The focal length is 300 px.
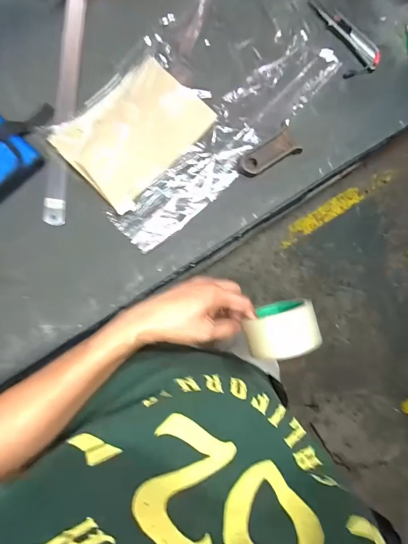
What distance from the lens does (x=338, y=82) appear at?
23.07 inches

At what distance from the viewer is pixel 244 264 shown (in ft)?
4.658

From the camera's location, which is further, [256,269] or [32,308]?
[256,269]

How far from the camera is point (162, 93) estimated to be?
0.539m

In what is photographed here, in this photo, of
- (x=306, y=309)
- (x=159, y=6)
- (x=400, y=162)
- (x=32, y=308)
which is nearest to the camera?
(x=306, y=309)

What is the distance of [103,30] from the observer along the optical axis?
55.8cm

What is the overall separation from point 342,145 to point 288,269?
0.947m

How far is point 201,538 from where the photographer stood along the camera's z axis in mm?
215

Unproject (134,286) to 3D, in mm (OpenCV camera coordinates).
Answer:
(-115, 23, 500)

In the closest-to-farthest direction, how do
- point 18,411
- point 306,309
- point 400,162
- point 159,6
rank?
point 18,411 < point 306,309 < point 159,6 < point 400,162

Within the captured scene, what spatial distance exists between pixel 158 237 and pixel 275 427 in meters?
0.332

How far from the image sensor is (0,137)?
1.552 ft

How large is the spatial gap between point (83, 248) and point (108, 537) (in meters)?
0.412

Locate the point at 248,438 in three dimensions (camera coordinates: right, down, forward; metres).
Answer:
(0.045, 0.167, 0.306)

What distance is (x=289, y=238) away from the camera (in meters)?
1.482

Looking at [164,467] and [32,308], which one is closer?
[164,467]

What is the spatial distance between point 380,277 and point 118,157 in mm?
1579

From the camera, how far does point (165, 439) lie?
281 mm

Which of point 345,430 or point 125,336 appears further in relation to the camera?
point 345,430

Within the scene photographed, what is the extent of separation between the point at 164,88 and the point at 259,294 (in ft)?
3.344

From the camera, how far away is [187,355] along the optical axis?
1.402 ft

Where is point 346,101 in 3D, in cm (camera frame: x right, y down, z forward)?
(27.5, -33.0, 58.7)

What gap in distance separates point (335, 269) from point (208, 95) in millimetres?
1172
